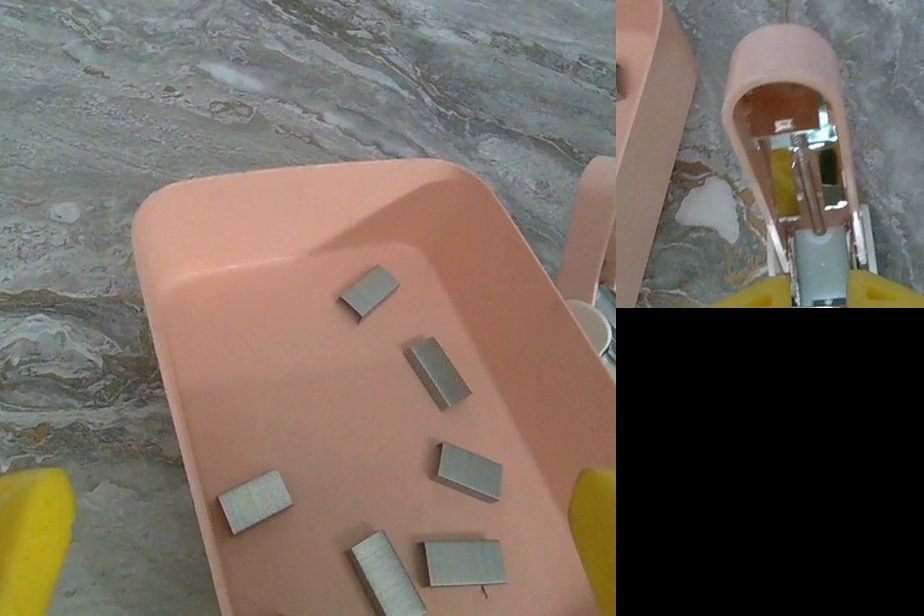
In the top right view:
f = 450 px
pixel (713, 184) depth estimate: 14.7 cm
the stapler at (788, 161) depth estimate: 9.8 cm
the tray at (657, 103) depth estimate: 11.8 cm
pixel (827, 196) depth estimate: 10.5 cm
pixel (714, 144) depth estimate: 14.9 cm
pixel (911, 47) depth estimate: 14.1 cm
